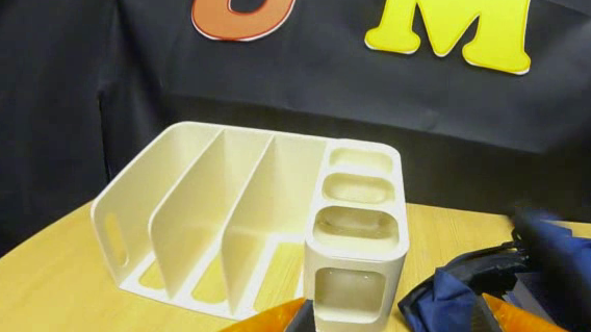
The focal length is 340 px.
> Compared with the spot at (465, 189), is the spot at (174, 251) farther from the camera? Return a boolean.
False
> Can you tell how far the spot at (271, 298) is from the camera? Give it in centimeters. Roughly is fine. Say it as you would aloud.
Forty centimetres
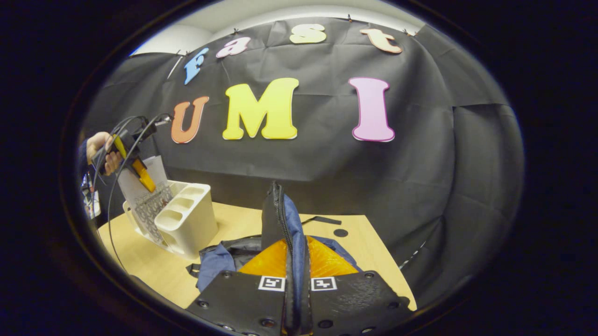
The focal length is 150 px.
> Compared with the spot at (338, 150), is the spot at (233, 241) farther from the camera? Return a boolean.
False
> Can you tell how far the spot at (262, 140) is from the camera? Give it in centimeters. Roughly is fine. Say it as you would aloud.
Sixty-one centimetres
